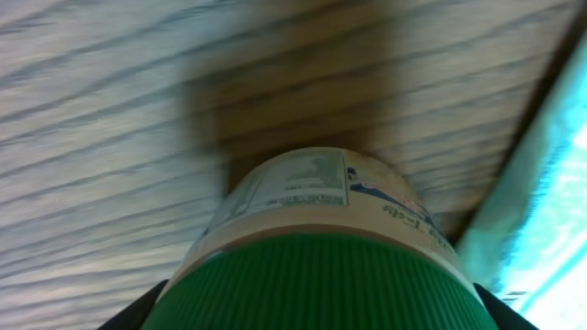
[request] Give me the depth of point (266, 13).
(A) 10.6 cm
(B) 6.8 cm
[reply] A
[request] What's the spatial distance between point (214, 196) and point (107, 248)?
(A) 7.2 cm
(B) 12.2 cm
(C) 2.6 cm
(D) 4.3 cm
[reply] D
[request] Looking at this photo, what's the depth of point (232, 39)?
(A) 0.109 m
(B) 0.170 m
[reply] A
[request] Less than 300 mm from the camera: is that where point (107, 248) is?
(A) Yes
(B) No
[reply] A
